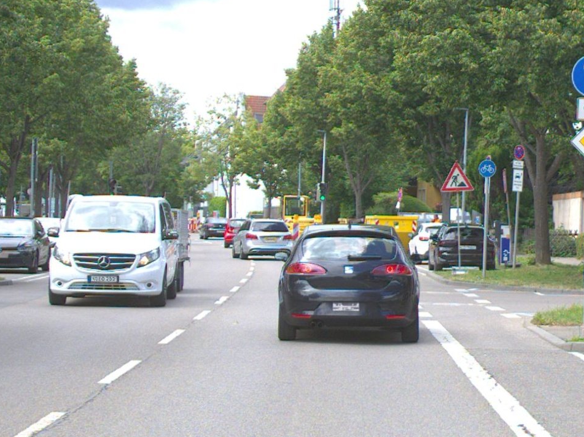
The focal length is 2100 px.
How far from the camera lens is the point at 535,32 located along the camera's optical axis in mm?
46336

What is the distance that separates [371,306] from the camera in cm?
2469

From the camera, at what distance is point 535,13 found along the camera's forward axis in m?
46.3

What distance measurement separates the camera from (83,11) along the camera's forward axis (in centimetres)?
7254

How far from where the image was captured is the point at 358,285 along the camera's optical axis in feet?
80.9

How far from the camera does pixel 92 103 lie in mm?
72754

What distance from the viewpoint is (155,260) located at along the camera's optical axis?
35290mm

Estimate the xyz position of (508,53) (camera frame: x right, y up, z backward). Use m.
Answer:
(4.76, 3.61, -46.25)

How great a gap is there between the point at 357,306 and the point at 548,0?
80.4 feet

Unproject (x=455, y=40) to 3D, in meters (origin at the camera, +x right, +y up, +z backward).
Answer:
(3.69, 4.00, -47.45)

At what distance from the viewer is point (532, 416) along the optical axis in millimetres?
16220

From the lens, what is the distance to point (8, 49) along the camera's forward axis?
142 feet

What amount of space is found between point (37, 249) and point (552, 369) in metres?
34.0

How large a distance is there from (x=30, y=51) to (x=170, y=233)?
28.6 ft

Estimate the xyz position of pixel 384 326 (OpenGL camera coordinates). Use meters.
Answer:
(1.08, -1.27, -24.70)

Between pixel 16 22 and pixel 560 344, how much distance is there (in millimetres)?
20858
